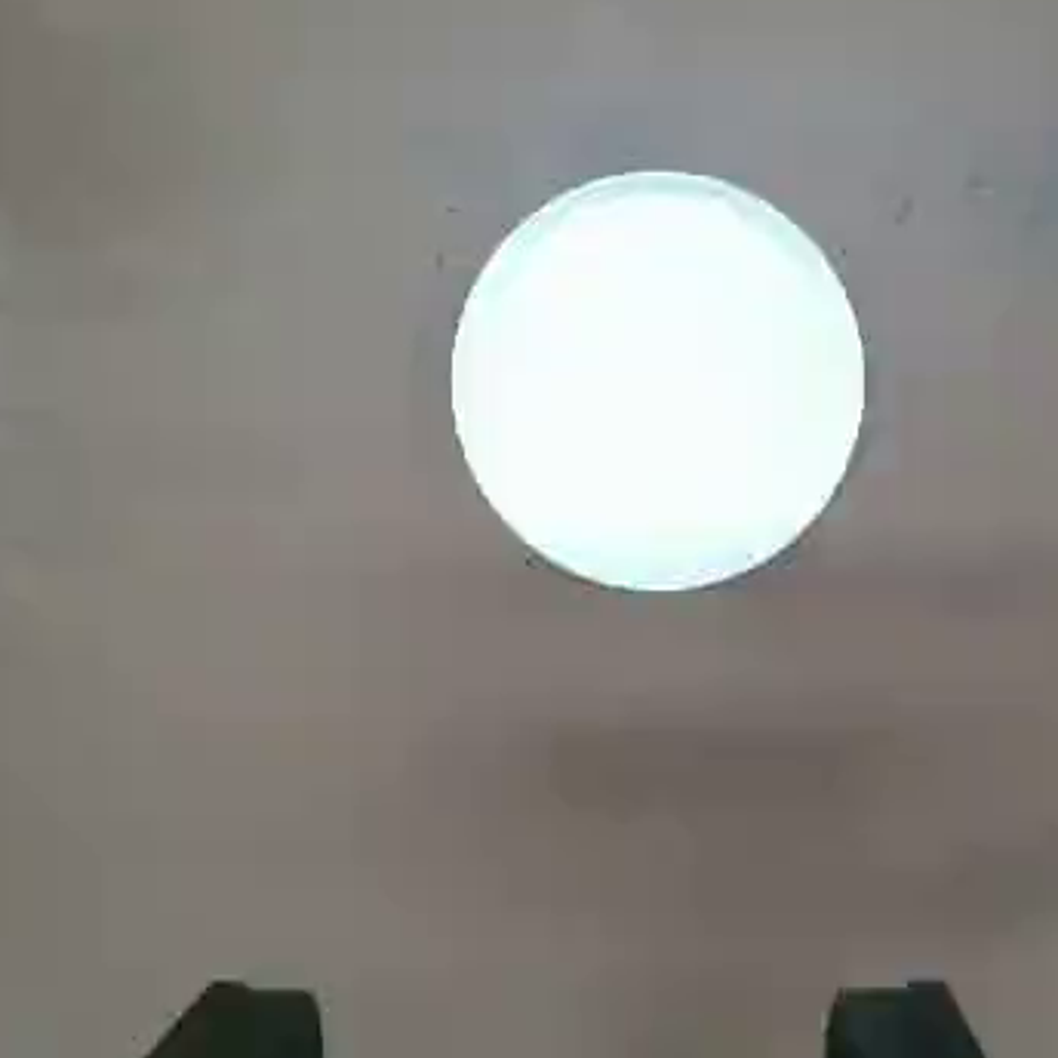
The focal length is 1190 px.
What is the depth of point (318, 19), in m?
0.52
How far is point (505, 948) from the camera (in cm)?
62.2
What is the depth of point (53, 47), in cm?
52.3
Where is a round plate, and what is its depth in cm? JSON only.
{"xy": [659, 385], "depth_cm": 54.7}
